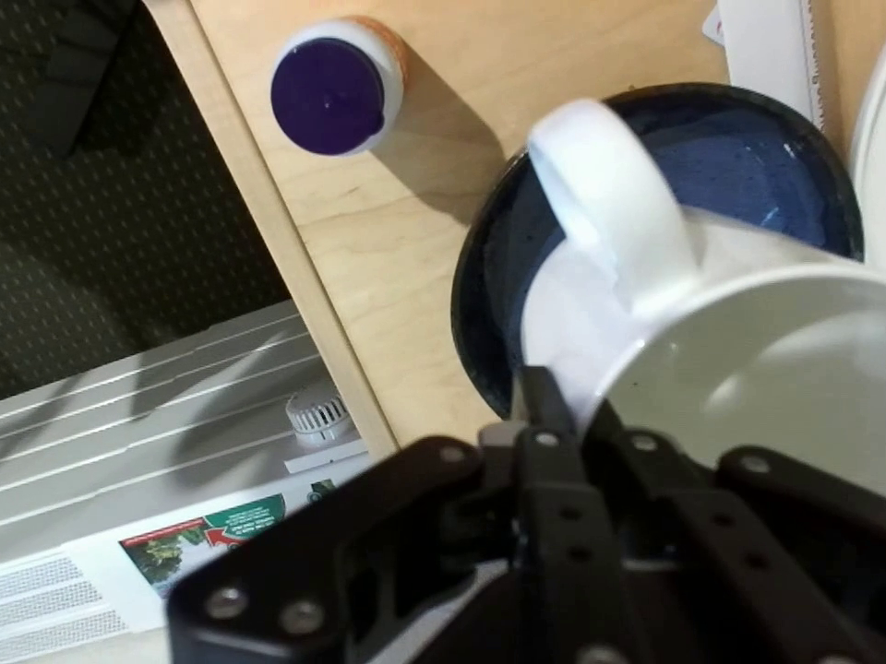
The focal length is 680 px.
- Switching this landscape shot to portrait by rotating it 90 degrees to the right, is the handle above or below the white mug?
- Above
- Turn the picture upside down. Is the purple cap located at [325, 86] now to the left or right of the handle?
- Right
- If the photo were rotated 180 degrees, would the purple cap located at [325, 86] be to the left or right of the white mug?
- Right
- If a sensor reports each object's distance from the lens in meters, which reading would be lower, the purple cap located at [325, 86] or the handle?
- The handle
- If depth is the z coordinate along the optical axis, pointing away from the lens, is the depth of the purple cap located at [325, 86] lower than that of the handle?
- No
